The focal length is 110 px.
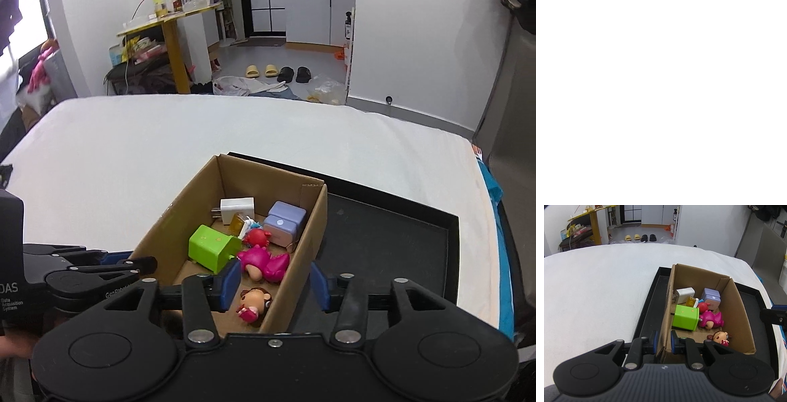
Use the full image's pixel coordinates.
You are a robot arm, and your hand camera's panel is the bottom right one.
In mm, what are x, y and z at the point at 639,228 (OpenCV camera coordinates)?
(-511, -1640, 1910)

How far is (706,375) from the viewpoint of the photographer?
2.00 inches

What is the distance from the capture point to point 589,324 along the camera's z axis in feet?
0.726

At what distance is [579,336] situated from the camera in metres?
0.198

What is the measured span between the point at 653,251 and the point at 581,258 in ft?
1.162

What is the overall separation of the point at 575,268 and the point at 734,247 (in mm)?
1682

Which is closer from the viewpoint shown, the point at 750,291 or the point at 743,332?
the point at 743,332

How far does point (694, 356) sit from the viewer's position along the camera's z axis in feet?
0.227

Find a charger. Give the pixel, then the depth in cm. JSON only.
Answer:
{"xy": [684, 296], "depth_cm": 23.4}

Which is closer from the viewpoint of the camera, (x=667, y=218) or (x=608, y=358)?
(x=608, y=358)

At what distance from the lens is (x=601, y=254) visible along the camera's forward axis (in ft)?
1.392

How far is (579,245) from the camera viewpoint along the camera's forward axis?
0.878m

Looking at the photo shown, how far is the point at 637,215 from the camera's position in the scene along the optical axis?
6.639 ft

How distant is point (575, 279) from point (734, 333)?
0.498 metres

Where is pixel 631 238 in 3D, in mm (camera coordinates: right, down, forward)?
(-489, -1021, 1435)

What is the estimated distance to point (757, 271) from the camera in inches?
20.34

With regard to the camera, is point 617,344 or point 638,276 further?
point 638,276

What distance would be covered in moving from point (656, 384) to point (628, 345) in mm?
53
